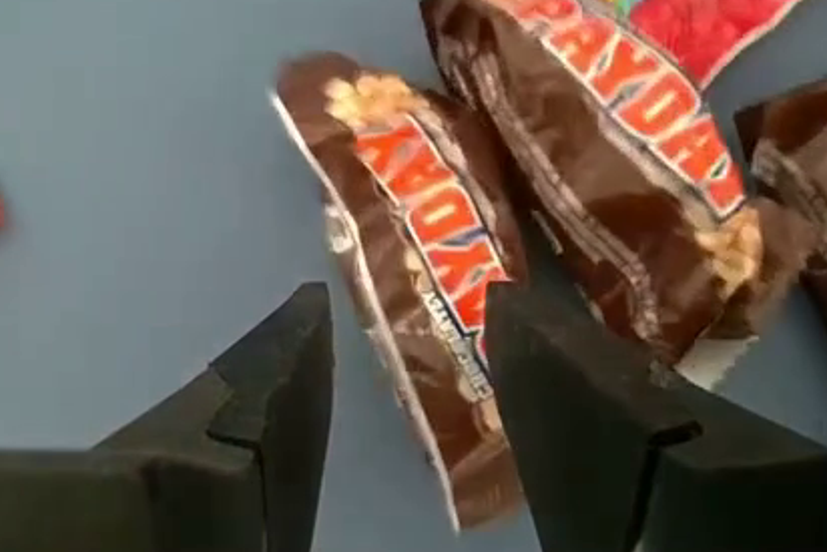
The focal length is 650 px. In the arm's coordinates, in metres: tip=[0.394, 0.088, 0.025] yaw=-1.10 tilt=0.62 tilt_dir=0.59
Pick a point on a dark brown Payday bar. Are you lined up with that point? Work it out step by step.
Dark brown Payday bar: at (412, 243)
Spot straight below the gripper: (406, 327)
Offset right in the image ≈ 0.001 m
Offset up in the image ≈ 0.015 m
Image right, in the arm's axes = (cos(yaw), sin(yaw)) = (cos(-1.10), sin(-1.10)) = (0.454, -0.891)
Image up, in the arm's axes = (-sin(yaw), cos(yaw)) = (0.891, 0.454)
Move = offset right × image right + offset up × image up = 0.001 × (0.454, -0.891) + 0.015 × (0.891, 0.454) = (0.014, 0.006) m
Goal = tip + move = (0.394, 0.088) + (0.014, 0.006) = (0.408, 0.094) m
Distance to move = √(0.014² + 0.006²) = 0.015 m
Lined up (within 0.02 m)? 0.015 < 0.02, so yes
